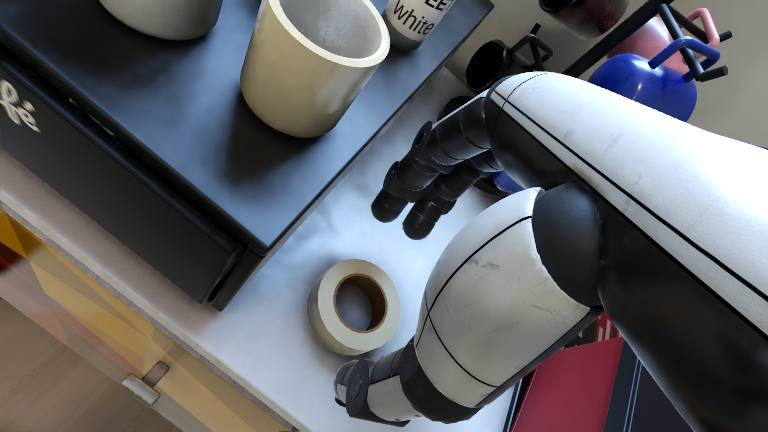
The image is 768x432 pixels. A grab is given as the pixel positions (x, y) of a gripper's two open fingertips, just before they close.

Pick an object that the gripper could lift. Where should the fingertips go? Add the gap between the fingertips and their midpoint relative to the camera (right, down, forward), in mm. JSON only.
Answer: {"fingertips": [[337, 375], [364, 252]], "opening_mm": 88, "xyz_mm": [-21, 62, 274]}

